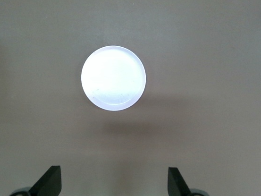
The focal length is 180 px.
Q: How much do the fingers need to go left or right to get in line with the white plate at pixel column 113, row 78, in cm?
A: left 2.8 cm
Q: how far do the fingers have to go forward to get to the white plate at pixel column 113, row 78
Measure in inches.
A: 15.1 in
